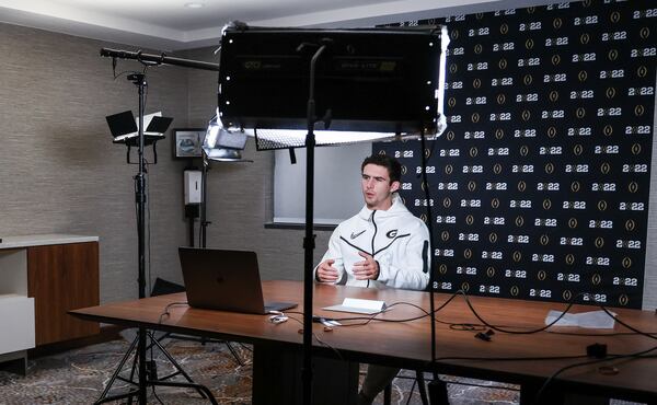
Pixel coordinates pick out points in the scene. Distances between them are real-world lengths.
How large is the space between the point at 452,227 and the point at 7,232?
3.17 meters

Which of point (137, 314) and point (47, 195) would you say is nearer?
point (137, 314)

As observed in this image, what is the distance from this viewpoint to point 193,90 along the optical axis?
222 inches

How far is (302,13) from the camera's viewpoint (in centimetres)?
465

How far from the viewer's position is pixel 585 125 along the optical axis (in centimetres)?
399

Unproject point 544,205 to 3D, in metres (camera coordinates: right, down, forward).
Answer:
(1.47, 0.02, 4.14)

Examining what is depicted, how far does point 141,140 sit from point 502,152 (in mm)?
2445

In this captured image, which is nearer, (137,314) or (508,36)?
(137,314)

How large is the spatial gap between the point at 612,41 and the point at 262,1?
2.35 meters

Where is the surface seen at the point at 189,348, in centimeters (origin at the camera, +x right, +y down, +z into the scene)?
(-102, 107, 448)

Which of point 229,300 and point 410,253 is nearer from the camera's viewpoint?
point 229,300

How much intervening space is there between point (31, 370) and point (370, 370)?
2496 millimetres

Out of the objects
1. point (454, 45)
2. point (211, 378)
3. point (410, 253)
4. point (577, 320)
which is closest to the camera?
point (577, 320)

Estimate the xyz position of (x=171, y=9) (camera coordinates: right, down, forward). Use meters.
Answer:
(-1.15, -1.41, 4.45)

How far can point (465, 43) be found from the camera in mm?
4410

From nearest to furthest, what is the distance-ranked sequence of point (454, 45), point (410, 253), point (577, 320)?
1. point (577, 320)
2. point (410, 253)
3. point (454, 45)

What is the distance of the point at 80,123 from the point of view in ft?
15.6

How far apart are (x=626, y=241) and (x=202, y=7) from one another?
3.32 metres

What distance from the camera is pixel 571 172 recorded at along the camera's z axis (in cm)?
404

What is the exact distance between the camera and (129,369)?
3908mm

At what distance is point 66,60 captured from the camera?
466 cm

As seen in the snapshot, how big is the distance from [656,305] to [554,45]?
1807 millimetres

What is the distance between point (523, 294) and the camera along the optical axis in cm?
423
